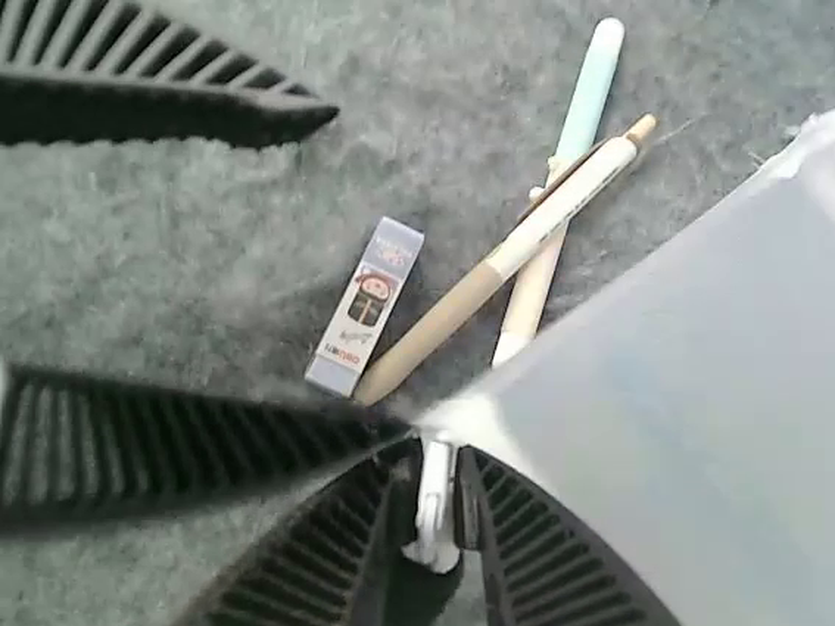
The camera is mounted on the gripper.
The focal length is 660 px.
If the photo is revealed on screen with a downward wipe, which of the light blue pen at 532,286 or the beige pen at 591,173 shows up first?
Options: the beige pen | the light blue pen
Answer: the beige pen
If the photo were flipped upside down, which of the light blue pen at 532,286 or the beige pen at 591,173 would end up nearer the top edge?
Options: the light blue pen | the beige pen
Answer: the light blue pen
